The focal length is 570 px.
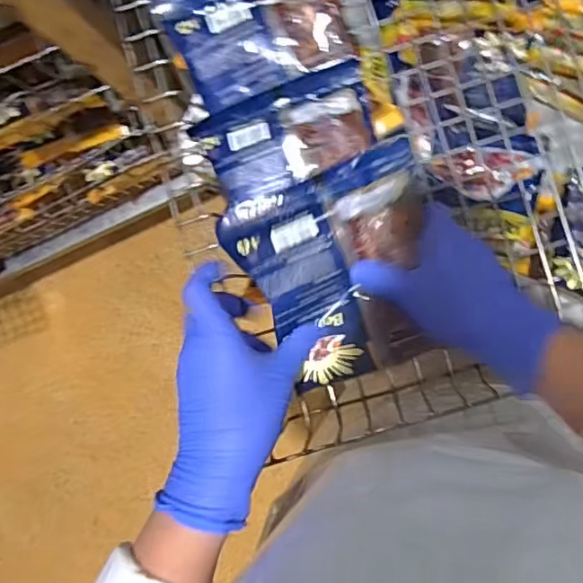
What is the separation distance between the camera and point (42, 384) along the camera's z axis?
54.71 inches

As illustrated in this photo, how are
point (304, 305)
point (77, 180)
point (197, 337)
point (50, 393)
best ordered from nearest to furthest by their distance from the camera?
point (197, 337) → point (304, 305) → point (77, 180) → point (50, 393)

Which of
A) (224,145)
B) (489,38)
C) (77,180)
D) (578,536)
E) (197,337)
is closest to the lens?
(578,536)

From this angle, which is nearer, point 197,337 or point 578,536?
point 578,536

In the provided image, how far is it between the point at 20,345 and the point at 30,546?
0.497 metres

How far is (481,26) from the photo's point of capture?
0.609 m

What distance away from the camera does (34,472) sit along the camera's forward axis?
143.2 centimetres

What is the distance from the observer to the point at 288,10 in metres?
0.442

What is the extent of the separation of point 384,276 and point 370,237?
30 mm

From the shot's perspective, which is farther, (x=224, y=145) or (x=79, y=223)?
(x=79, y=223)

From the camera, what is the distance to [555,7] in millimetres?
598

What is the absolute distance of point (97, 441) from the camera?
1.304m

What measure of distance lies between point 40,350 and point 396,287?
1199 millimetres

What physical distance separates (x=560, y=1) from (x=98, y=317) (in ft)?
3.705

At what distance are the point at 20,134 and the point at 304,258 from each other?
0.473 metres

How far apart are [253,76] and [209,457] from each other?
298mm

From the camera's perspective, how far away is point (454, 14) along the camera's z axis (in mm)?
617

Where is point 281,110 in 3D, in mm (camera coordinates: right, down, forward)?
(-6, -145, 451)

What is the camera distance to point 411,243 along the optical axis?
1.226 ft

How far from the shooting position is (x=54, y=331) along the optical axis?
1.366 m

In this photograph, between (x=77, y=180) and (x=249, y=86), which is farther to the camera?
(x=77, y=180)

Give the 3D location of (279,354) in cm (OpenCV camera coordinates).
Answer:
(-0.6, 3.9, 36.5)

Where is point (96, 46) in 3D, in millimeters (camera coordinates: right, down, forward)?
(-167, -215, 505)
